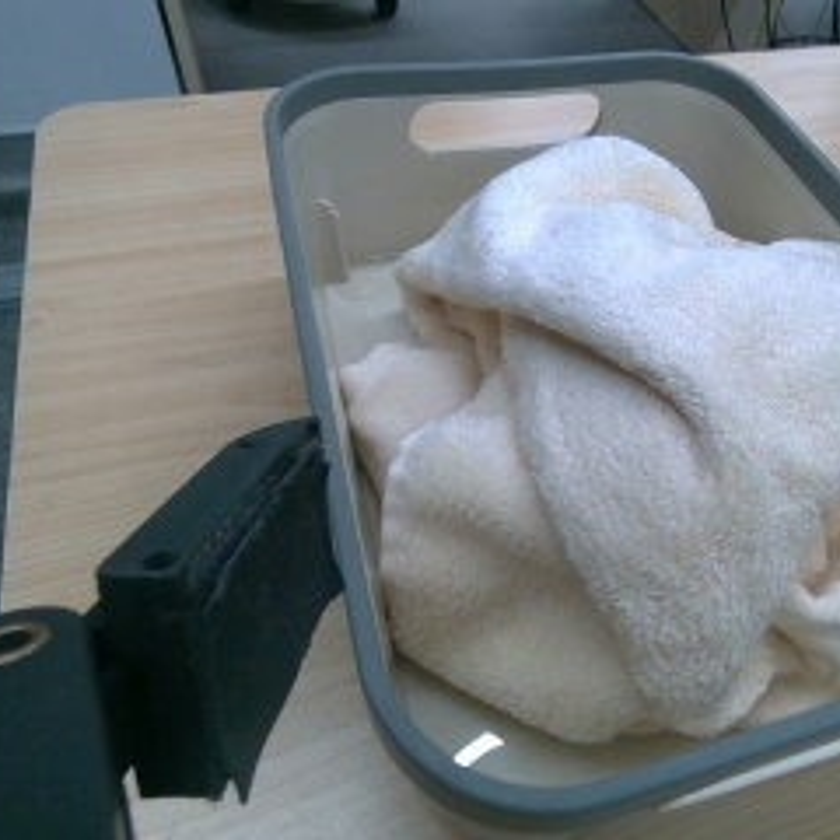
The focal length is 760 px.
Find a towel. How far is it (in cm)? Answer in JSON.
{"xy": [617, 428], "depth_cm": 17.4}
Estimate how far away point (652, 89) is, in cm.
32.8
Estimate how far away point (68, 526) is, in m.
0.254
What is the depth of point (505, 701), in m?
0.206
